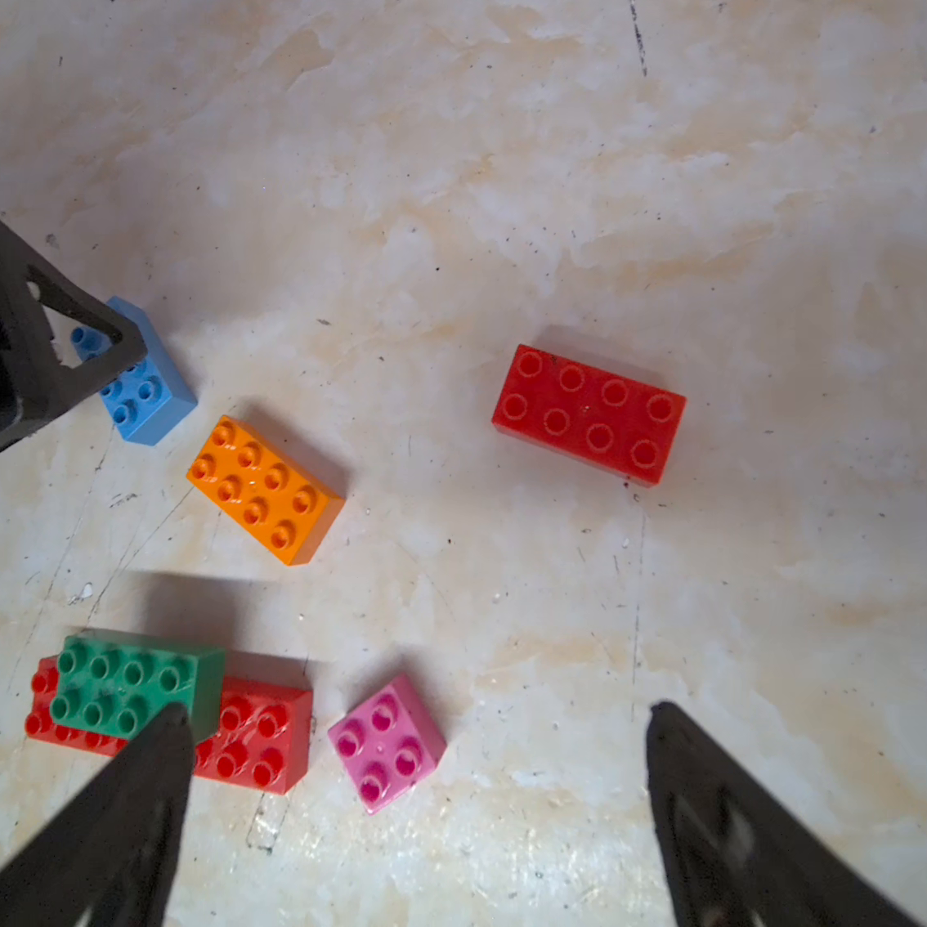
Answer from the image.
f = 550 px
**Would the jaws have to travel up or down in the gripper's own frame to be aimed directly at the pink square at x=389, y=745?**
Down

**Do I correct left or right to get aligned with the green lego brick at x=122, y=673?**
Left

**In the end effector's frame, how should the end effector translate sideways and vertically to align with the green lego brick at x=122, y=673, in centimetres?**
Left: 11.7 centimetres, down: 9.3 centimetres

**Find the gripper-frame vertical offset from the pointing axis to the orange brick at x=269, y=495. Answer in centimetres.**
Down: 4.3 centimetres

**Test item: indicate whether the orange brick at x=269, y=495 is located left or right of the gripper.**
Left

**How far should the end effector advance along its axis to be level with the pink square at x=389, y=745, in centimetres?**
7.4 centimetres

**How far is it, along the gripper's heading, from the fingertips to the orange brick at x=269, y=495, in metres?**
0.139 metres

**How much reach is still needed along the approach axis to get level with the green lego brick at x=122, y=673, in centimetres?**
9.4 centimetres

